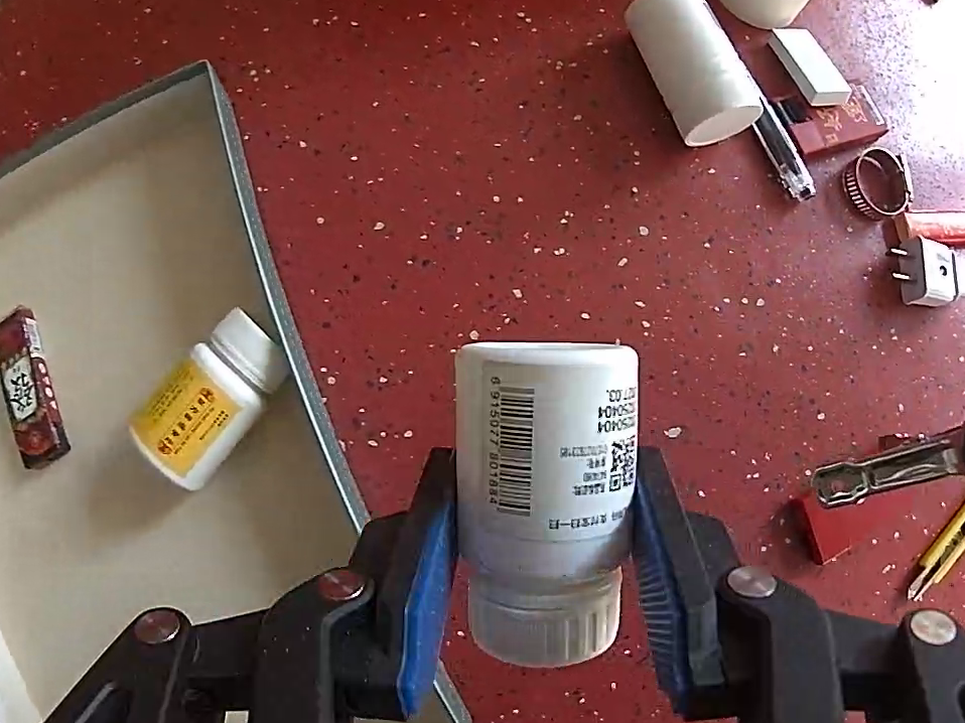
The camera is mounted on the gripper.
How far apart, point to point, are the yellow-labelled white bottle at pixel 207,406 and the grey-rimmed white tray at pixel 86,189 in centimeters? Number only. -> 13.4
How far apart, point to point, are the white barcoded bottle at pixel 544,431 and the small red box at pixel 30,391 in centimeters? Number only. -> 23.2
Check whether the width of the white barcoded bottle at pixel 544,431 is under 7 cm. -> yes
